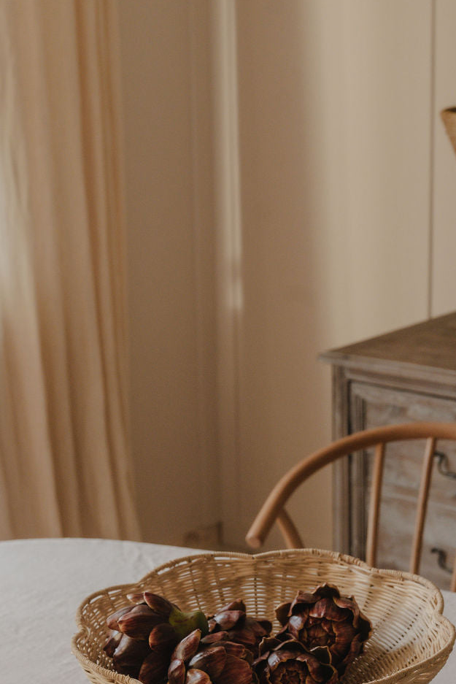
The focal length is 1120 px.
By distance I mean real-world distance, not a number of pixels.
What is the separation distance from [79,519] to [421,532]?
4.22 ft

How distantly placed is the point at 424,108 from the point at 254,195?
1.85 ft

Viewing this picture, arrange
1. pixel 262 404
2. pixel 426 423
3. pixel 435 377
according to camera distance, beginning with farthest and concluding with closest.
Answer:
pixel 262 404 → pixel 435 377 → pixel 426 423

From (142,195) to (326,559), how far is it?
1938mm

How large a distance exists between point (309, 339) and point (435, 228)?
19.3 inches

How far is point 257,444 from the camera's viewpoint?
3180 mm

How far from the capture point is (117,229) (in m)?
2.78

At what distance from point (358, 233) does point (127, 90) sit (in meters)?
0.70

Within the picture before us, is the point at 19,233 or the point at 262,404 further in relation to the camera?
the point at 262,404

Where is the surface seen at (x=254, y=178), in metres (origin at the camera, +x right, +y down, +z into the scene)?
(0.07, -0.44, 3.03)

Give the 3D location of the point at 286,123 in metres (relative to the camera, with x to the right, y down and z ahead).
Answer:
(0.15, -0.57, 2.92)

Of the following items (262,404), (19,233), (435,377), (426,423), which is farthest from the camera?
(262,404)

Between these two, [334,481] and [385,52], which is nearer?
[334,481]

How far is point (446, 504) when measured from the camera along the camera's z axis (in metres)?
2.15

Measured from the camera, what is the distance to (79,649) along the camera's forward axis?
97cm

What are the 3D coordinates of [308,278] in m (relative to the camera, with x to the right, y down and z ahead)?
(0.21, -0.17, 2.98)

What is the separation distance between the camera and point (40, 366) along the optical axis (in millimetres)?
2583

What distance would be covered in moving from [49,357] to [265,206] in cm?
74

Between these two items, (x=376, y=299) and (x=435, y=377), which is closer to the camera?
(x=435, y=377)

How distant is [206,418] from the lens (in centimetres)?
322

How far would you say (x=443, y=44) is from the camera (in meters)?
2.61

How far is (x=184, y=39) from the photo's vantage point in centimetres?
302

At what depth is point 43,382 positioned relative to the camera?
2.60m
